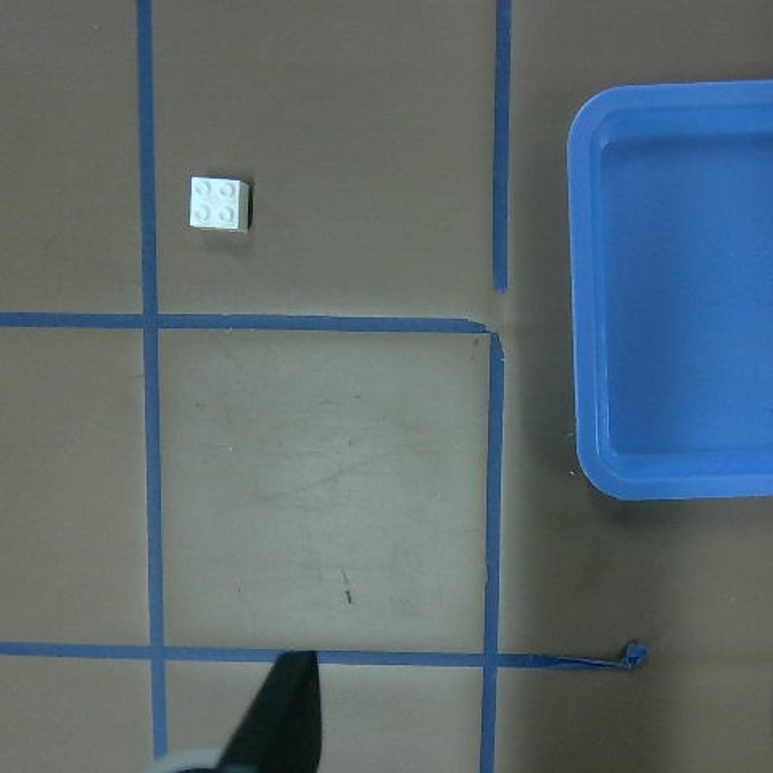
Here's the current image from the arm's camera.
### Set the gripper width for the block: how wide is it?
3.7 centimetres

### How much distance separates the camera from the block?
49.5 centimetres

